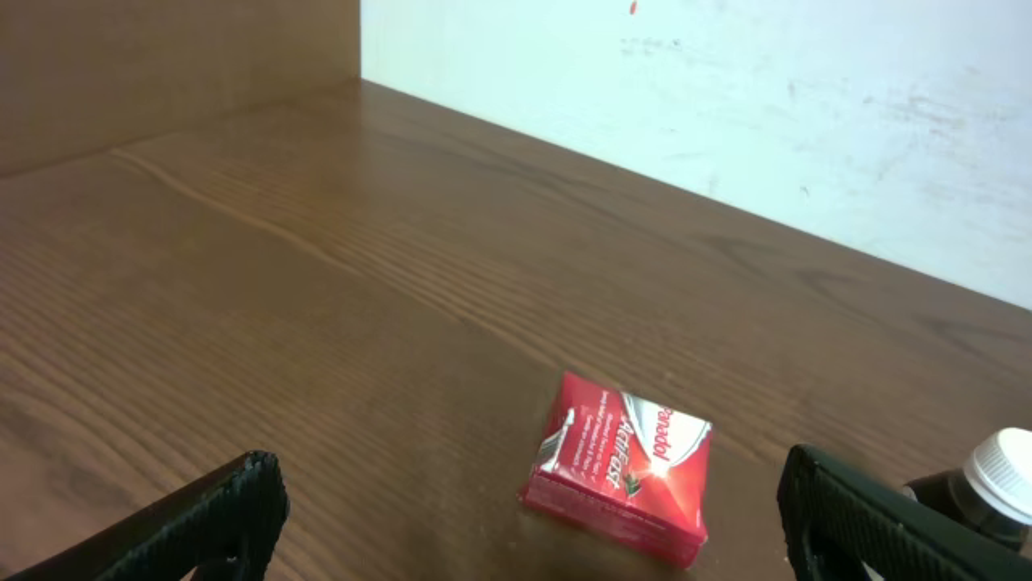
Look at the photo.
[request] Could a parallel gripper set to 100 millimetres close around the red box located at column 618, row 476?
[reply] Yes
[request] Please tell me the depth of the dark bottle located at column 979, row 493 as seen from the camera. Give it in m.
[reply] 0.19 metres
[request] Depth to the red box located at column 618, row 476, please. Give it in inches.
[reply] 10 inches
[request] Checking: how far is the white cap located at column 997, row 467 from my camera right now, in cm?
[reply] 19 centimetres
